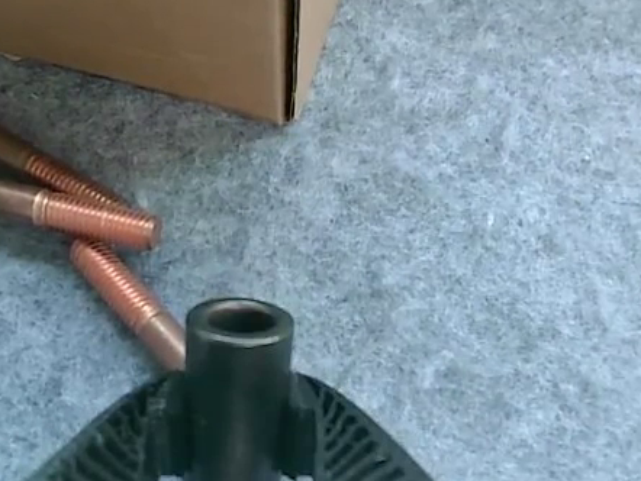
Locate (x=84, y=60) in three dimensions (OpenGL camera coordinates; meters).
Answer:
(-0.061, 0.047, -0.171)

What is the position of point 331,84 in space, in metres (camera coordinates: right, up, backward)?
(0.003, 0.043, -0.184)

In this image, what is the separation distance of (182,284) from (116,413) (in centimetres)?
5.7

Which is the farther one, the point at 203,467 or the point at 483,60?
the point at 483,60

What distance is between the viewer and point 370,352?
0.522 feet

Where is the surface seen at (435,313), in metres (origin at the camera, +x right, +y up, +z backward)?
(0.028, -0.018, -0.163)

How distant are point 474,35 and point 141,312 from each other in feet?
0.394

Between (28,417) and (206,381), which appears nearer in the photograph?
(206,381)

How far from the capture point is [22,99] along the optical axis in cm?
17.8

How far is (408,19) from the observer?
0.193 meters

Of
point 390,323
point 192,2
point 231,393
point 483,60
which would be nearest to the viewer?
point 231,393

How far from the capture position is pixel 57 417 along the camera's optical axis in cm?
15.0

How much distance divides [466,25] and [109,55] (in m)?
0.099

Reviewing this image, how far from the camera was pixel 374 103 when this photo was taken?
0.599 feet

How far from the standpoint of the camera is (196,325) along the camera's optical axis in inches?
4.35

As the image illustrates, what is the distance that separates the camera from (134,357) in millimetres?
156

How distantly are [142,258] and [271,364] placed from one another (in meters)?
0.068

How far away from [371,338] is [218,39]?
0.078 meters

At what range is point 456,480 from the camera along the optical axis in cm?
15.1

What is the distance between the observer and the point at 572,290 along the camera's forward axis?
0.549 ft

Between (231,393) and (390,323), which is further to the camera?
(390,323)

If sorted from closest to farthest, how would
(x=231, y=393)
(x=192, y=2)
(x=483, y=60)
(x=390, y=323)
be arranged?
(x=231, y=393) < (x=192, y=2) < (x=390, y=323) < (x=483, y=60)
